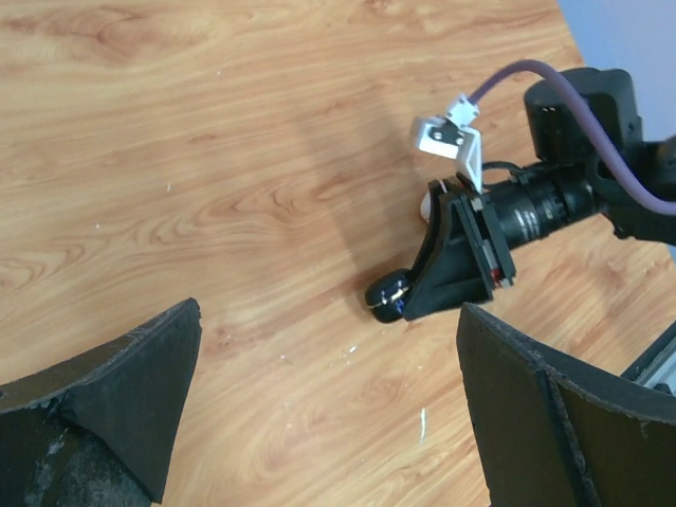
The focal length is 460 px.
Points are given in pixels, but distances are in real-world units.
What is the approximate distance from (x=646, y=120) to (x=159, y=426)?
854 mm

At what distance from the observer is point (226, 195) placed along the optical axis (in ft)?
1.342

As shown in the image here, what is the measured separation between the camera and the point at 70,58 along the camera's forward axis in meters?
0.371

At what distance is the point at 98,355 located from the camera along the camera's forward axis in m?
0.096

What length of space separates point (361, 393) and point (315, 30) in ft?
1.249

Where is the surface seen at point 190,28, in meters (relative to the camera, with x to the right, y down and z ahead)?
(-0.138, -0.211, 0.426)

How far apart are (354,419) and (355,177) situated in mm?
239

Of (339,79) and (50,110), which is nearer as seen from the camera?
(50,110)

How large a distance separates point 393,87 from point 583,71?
0.749 feet

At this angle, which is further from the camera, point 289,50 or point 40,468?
point 289,50

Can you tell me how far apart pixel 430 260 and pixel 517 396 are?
0.303 meters

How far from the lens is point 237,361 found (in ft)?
1.253

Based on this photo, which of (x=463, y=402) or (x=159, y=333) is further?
(x=463, y=402)

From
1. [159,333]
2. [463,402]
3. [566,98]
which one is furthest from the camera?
[463,402]

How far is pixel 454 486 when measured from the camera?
453mm

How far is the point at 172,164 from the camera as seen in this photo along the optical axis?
1.286ft

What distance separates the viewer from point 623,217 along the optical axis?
347mm

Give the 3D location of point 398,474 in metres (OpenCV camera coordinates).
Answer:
(0.057, 0.209, 0.428)

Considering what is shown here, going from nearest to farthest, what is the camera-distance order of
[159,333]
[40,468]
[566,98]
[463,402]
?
[40,468]
[159,333]
[566,98]
[463,402]

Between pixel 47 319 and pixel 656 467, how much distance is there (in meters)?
0.368

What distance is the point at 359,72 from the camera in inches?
20.05

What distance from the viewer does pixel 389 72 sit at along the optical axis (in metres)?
0.531

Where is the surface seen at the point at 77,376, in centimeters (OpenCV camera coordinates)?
(-4.9, 2.3, 8.4)
